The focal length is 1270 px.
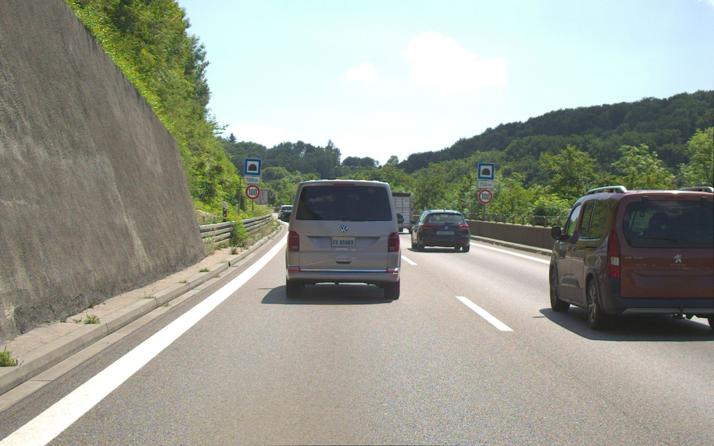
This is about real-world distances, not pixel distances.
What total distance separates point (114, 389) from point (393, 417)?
8.30ft

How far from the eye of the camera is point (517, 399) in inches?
400

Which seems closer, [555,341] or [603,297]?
[555,341]

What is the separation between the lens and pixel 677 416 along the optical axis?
9465mm

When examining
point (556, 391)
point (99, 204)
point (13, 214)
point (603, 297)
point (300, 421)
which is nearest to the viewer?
point (300, 421)

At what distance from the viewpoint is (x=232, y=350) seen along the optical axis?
43.1 feet

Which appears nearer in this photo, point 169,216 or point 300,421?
point 300,421

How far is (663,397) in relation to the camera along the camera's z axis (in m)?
10.4

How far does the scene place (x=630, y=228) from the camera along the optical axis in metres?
15.0

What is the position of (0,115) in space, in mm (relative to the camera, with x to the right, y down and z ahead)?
(-3948, -1145, 14226)

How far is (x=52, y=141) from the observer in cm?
1647

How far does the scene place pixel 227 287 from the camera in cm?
2323

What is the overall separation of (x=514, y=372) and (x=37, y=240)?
5798mm

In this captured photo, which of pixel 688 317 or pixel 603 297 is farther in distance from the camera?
pixel 603 297

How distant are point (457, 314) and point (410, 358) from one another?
542 centimetres

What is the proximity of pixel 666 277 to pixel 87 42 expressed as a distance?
35.1ft

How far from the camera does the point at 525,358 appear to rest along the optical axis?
12.8m

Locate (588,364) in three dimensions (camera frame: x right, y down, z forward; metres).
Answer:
(2.31, 1.43, 12.59)

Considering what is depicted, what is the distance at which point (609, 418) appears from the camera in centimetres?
927

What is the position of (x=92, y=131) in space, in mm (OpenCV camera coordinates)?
(-3984, -1314, 19338)

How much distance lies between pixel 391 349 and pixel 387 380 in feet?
7.81

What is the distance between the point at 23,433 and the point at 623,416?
433cm

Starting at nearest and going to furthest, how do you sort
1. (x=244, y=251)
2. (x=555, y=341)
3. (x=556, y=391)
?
(x=556, y=391) < (x=555, y=341) < (x=244, y=251)
